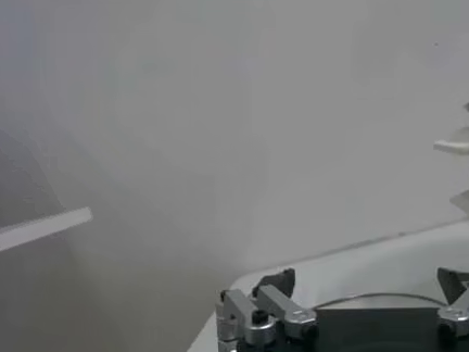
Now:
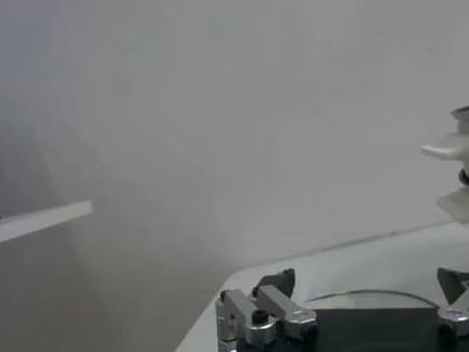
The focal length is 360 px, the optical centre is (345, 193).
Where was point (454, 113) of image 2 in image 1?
[467, 106]
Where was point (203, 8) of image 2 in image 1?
[201, 7]
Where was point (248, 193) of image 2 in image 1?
[251, 196]
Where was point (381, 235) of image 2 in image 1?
[389, 236]
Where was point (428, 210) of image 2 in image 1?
[436, 209]
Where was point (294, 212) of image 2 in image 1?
[299, 214]
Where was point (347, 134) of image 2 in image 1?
[352, 133]
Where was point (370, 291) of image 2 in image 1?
[381, 295]
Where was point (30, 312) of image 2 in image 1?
[32, 323]
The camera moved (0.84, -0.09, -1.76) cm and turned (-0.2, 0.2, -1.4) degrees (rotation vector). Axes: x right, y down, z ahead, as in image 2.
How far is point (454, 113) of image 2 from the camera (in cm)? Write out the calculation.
Same point in image 1: (467, 106)
Lens distortion: small
With the camera's turn undone = (467, 106) rotated by (0.2, -0.2, 1.4) degrees = (468, 108)
Shift in x = 468 - 454 = 14 px
Pixels from centre = 468 - 345 = 123 px
Depth = (focal length * move right - pixels from centre * move ahead) / shift = (360 * 0.84 - 123 * (-1.76)) / 14 = (302.4 - (-216.48)) / 14 = 518.88 / 14 = 37.1 cm
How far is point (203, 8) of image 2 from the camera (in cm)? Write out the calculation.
Same point in image 1: (201, 7)
Lens distortion: small
With the camera's turn undone = (201, 7) rotated by (0.2, -0.2, 1.4) degrees = (204, 2)
Shift in y = 2 - 8 = -6 px, too small to triangulate
Depth by eye ~ 62.1 cm
